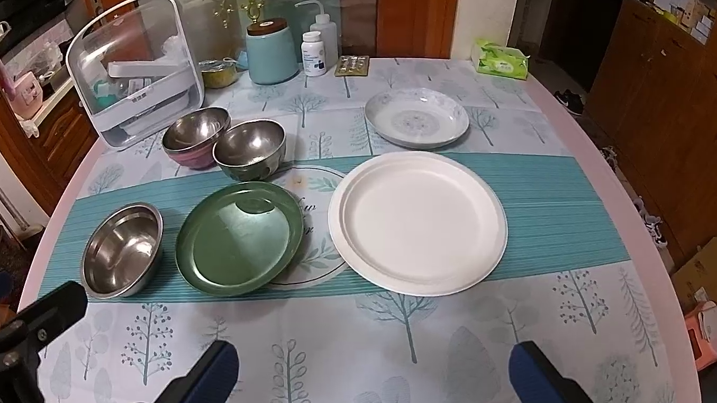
| estimated width of the white plate at (415, 222) | 22.4 centimeters |
| est. distance the pink-sided steel bowl at (180, 148) to the green plate at (238, 239) | 21.3 centimeters |
